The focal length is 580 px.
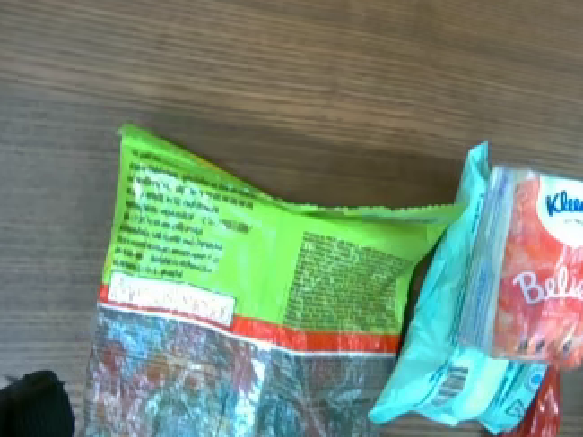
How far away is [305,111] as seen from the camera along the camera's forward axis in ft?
0.86

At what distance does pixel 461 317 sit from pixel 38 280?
17.2cm

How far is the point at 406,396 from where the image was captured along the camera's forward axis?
0.787 ft

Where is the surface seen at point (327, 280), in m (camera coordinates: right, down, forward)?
(0.015, 0.025, 0.238)

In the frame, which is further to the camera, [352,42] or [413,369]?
[352,42]

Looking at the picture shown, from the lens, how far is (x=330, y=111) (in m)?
0.26

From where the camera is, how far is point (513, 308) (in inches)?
8.29

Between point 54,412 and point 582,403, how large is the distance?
28.3 centimetres

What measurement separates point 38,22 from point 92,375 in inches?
5.61

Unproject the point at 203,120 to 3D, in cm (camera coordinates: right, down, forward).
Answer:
(-3.7, -4.2, 25.5)

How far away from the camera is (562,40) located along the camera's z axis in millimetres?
277

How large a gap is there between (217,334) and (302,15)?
142mm

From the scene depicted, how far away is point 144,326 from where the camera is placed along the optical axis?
24.0 cm

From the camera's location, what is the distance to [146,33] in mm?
249

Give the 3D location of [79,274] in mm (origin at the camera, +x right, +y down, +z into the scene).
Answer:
(-86, 23, 253)

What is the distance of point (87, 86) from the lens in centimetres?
24.7

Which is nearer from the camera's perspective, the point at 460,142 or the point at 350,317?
the point at 350,317

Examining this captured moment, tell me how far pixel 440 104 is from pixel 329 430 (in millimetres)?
155

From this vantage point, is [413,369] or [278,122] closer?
[413,369]

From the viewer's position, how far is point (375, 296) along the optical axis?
24.4 cm

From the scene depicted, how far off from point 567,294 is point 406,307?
0.07m
